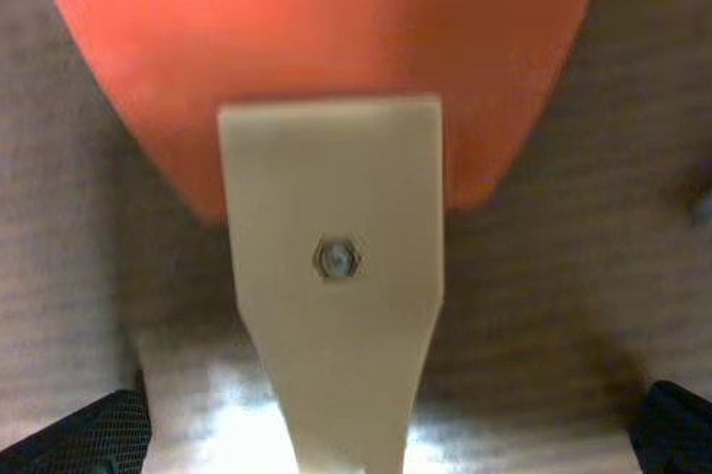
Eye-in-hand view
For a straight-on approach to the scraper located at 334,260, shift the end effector 0.2 inches to the left and 1.6 inches up.
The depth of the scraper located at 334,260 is 2.9 inches.
